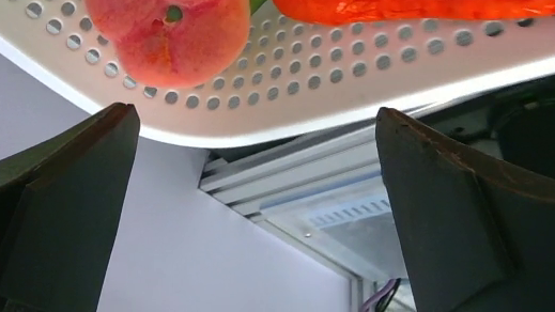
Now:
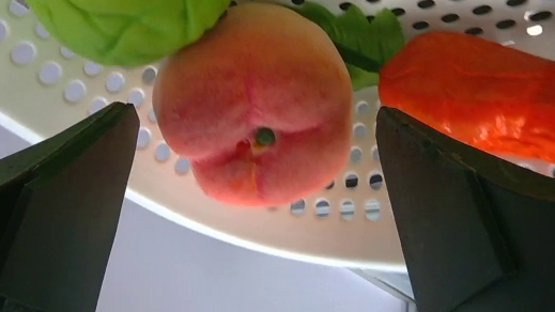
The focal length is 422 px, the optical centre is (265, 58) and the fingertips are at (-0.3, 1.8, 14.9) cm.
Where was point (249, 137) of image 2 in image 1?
[161, 14]
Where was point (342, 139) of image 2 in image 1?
[238, 15]
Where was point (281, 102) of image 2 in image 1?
out of view
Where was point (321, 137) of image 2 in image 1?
[218, 10]
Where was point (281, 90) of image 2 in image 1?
out of view
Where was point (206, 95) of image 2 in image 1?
out of view
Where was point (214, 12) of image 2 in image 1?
out of view
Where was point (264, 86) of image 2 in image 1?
out of view
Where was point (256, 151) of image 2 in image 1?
[167, 26]
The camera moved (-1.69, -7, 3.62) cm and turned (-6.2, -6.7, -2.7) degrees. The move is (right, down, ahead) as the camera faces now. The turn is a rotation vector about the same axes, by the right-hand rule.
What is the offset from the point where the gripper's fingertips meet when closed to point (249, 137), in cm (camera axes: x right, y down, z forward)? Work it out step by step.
Same point in image 1: (161, 14)
Lens distortion: small
Corrected for the turn = (161, 14) rotated by (6.2, 6.7, 2.7) degrees = (214, -35)
Parallax in y = -35 - 137 = -172 px
Pixels from centre = -35 - 58 = -93 px
Depth = (focal length * move down - pixels from centre * move ahead) / parallax = (422 * (-7) - (-93) * 3.62) / (-172) = (-2954 - (-336.66)) / (-172) = -2617.34 / (-172) = 15.2 cm
Right of the camera = (x - centre x) * depth / focal length = (249 - 265) * 15.2 / 422 = -0.6 cm
Down from the camera = (y - centre y) * depth / focal length = (137 - 58) * 15.2 / 422 = 2.8 cm
Offset = (right, down, depth) - fingertips = (-0.6, 2.8, 15.2) - (-0.3, 1.8, 14.9) = (-0.3, 1.0, 0.3) cm
If I closed now, would that point be between the fingertips? yes
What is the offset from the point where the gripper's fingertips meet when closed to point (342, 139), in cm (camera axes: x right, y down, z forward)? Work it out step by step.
Same point in image 1: (238, 15)
Lens distortion: small
Corrected for the turn = (238, 15) rotated by (6.2, 6.7, 2.7) degrees = (291, -32)
Parallax in y = -32 - 139 = -171 px
Pixels from centre = -32 - 58 = -90 px
Depth = (focal length * move down - pixels from centre * move ahead) / parallax = (422 * (-7) - (-90) * 3.62) / (-171) = (-2954 - (-325.8)) / (-171) = -2628.2 / (-171) = 15.4 cm
Right of the camera = (x - centre x) * depth / focal length = (342 - 265) * 15.4 / 422 = 2.8 cm
Down from the camera = (y - centre y) * depth / focal length = (139 - 58) * 15.4 / 422 = 3.0 cm
Offset = (right, down, depth) - fingertips = (2.8, 3.0, 15.4) - (-0.3, 1.8, 14.9) = (3.1, 1.2, 0.5) cm
If I closed now, would that point be between the fingertips? maybe
